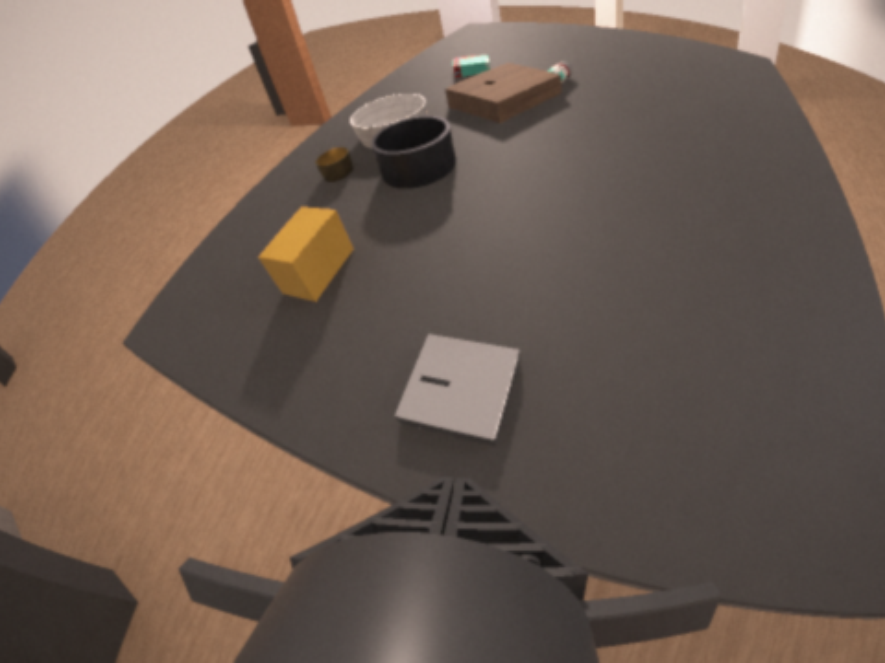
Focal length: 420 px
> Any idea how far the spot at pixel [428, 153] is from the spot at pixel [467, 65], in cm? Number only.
31
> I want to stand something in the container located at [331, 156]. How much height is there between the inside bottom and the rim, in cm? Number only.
2
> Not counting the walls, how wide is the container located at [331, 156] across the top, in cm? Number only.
4
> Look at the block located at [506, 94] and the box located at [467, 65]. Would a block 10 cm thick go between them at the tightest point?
No
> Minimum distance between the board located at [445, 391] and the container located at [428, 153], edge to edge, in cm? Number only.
19
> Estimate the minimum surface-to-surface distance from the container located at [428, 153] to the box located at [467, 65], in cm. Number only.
23
